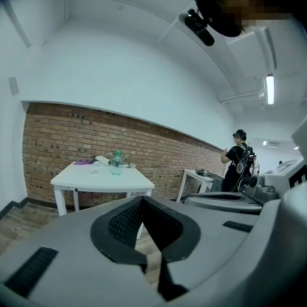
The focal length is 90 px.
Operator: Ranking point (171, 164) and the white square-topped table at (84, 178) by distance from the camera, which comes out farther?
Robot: Point (171, 164)
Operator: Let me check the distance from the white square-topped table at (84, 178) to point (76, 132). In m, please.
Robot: 0.637 meters
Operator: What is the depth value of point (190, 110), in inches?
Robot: 60.5 inches
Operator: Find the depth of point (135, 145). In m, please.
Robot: 1.247 meters
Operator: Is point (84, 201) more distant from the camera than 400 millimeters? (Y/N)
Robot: Y
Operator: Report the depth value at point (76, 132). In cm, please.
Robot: 83.1 centimeters
